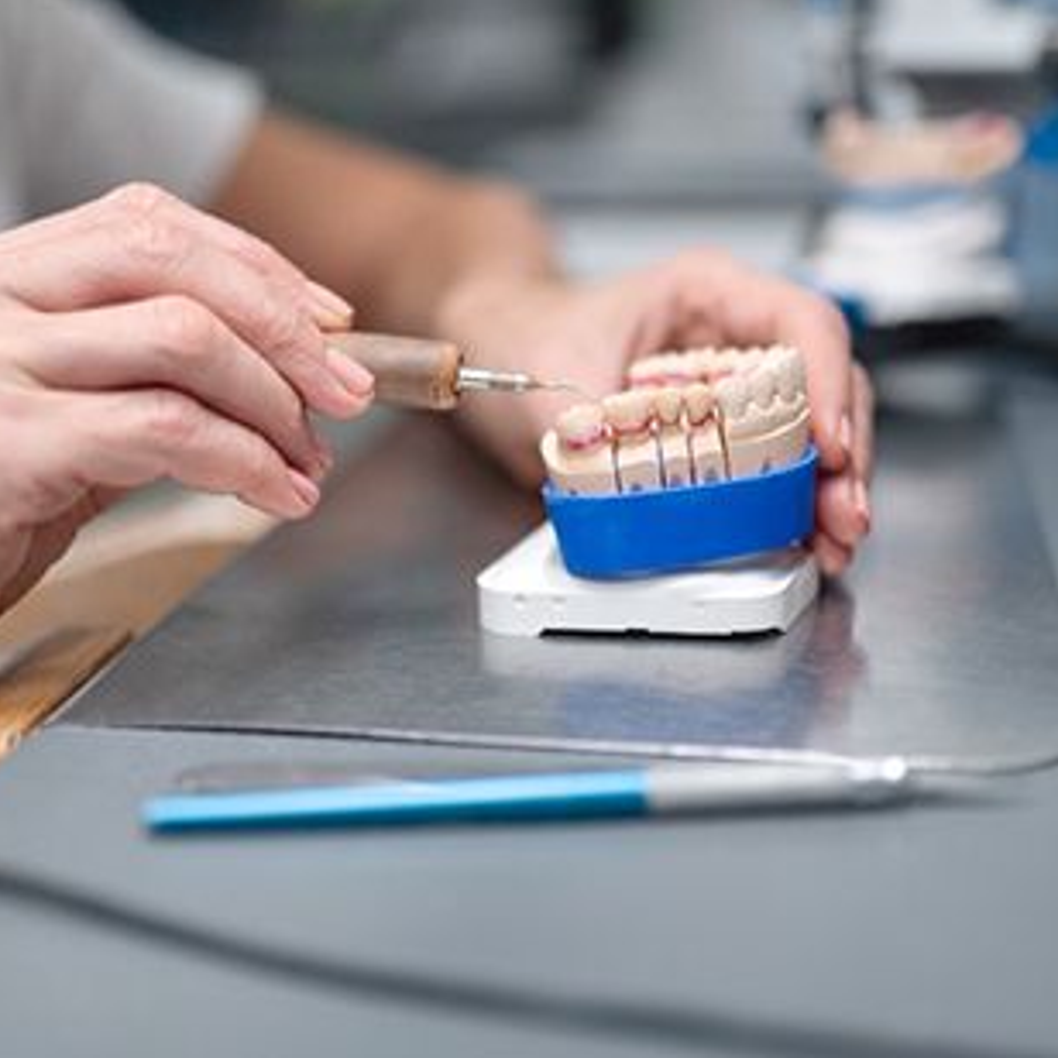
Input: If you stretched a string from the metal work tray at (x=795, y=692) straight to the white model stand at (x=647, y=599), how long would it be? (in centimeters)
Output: Somewhere around 4.8 cm.
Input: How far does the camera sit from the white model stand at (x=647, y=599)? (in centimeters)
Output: It's about 66.1 cm away.
